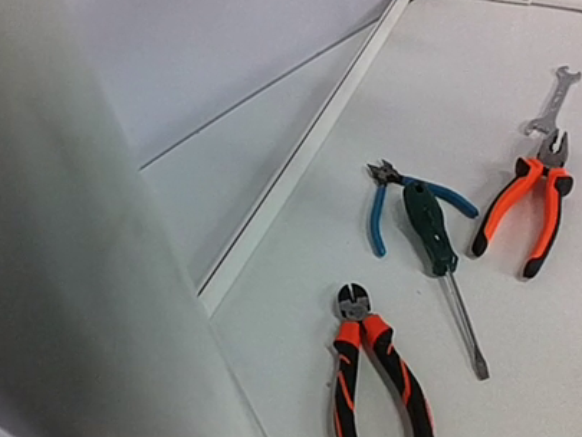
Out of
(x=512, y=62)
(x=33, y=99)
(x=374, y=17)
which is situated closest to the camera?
(x=33, y=99)

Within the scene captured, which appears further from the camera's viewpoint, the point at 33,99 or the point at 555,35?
the point at 555,35

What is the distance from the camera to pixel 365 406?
34.1 cm

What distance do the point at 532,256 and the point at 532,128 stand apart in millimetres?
202

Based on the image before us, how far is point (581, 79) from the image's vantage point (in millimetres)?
573

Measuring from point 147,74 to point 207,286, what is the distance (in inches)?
11.38

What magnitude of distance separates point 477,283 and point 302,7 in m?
0.50

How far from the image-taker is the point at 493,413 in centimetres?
31.7

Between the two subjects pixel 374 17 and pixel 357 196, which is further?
pixel 374 17

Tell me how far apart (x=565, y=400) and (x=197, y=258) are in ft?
1.15

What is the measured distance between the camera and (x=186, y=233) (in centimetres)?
49.9

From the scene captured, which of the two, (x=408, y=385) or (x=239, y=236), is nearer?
(x=408, y=385)

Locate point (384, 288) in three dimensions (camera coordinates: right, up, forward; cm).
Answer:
(8.0, -5.8, 41.0)

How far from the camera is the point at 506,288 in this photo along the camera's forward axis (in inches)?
15.27

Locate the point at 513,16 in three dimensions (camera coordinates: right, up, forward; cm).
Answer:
(37.9, 33.2, 72.2)

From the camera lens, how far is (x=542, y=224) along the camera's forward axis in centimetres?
42.5

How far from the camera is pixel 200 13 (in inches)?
22.95

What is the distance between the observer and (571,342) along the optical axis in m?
0.34

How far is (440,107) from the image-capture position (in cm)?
57.7

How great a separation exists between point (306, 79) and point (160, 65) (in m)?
0.21

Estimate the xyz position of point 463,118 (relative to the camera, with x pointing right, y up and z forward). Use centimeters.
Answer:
(20.5, 11.7, 55.2)

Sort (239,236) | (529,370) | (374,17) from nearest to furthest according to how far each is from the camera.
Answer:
(529,370) < (239,236) < (374,17)

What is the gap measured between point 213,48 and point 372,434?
1.661ft
